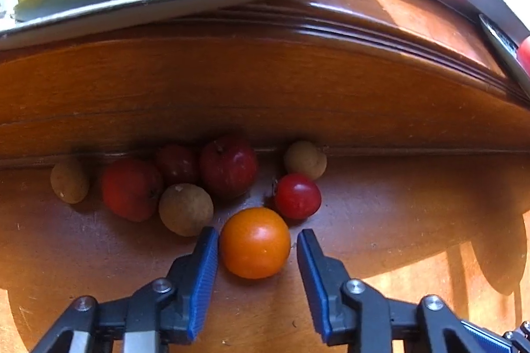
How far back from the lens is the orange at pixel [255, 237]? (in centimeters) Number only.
11.0
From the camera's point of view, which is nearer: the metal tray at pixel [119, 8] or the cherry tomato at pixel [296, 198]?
metal tray
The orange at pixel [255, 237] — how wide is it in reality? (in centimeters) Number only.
3.2
